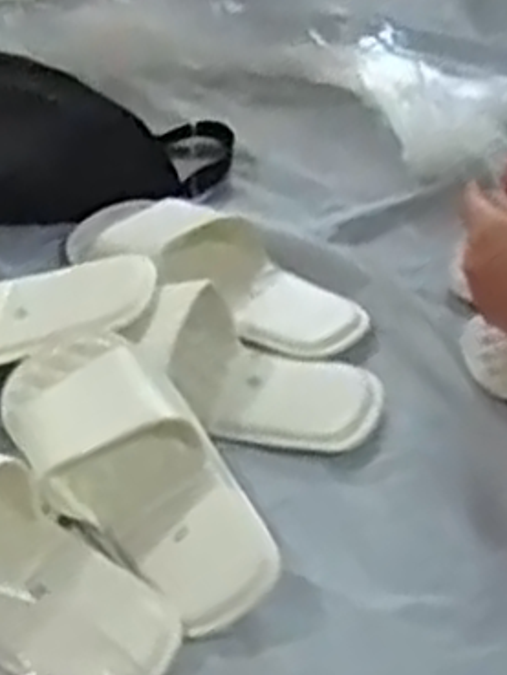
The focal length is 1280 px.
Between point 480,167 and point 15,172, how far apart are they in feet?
1.115

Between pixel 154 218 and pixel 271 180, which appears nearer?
pixel 154 218

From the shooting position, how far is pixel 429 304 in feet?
2.842

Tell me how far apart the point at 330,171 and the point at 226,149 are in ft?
0.265

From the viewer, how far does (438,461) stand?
745mm

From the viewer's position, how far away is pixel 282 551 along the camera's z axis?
714mm

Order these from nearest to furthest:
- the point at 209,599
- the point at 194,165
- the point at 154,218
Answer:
the point at 209,599, the point at 154,218, the point at 194,165

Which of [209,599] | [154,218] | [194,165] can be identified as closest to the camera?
[209,599]

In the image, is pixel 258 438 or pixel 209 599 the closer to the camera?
pixel 209 599

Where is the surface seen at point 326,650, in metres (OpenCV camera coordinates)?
(0.039, 0.168, 0.673)

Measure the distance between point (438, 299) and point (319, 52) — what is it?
0.255 m

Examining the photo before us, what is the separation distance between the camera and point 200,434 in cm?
74.3

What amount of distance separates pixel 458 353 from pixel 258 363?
0.127 meters

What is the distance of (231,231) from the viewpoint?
901mm

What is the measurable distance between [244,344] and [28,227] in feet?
0.729

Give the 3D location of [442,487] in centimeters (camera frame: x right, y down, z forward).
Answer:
(10.9, 8.6, 73.0)

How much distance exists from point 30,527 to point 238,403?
0.506ft

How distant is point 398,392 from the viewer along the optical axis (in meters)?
0.796

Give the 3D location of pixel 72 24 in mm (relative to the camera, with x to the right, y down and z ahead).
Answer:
(-146, -250, 1096)

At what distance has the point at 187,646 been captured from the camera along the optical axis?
2.215ft

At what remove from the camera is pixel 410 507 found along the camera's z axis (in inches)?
28.39

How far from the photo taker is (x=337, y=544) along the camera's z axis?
713 millimetres

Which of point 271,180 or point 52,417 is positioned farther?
point 271,180
